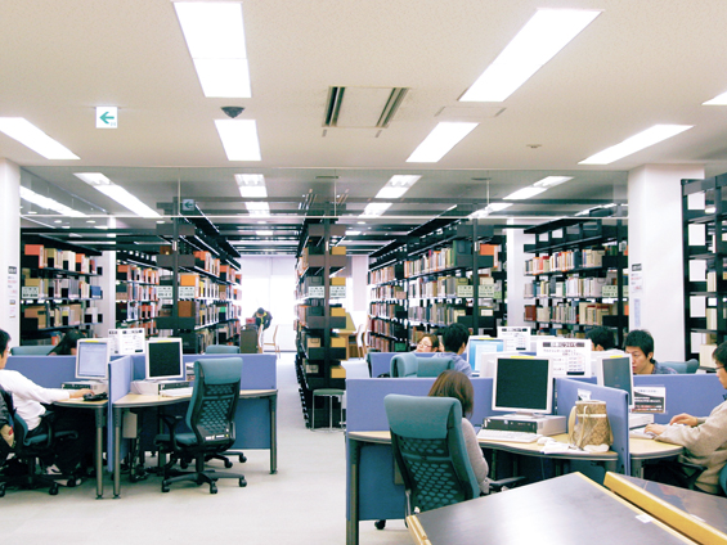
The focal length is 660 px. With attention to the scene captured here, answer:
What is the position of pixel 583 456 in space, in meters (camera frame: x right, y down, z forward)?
(1.16, 0.97, 3.46)

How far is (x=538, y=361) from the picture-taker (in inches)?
165

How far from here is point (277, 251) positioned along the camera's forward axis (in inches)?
792

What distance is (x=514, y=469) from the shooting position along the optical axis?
4.33m

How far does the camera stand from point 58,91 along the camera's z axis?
5.29 m

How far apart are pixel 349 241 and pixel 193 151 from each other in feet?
27.0

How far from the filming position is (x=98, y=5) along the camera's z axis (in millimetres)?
3790

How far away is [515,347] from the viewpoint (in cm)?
572

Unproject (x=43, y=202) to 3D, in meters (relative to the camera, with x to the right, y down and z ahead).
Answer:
(-3.96, -0.87, 8.30)

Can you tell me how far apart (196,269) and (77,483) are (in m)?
5.09

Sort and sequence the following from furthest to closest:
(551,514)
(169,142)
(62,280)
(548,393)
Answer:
(62,280) → (169,142) → (548,393) → (551,514)

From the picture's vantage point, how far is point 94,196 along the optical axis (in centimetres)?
941

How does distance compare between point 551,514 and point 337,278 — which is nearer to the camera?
point 551,514

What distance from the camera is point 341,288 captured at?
8567 millimetres

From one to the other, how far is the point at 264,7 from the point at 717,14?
2631 mm

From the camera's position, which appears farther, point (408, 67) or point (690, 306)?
point (690, 306)

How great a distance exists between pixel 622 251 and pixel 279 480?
553 cm

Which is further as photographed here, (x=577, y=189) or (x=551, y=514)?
(x=577, y=189)

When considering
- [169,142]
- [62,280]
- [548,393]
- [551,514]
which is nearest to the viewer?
[551,514]

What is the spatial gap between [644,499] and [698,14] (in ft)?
10.7

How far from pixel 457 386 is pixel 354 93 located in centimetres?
283

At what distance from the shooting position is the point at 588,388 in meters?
3.84

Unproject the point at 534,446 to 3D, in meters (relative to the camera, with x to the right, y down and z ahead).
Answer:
(0.95, 0.97, 3.65)
